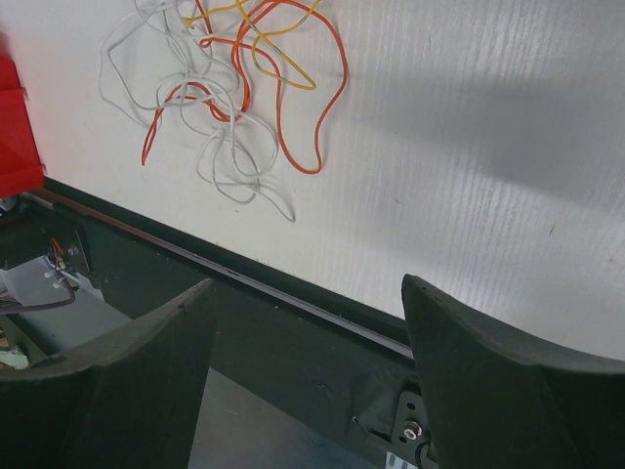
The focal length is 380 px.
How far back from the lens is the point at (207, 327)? Around 13.2 cm.
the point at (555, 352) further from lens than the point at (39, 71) No.
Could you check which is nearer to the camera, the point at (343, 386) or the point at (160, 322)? The point at (160, 322).
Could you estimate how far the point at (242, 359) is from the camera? Around 37.8 cm.
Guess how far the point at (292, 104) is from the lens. Around 23.3 cm.
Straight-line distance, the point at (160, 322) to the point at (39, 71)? Around 40.5 cm.
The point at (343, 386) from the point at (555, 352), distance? Around 25.9 cm.
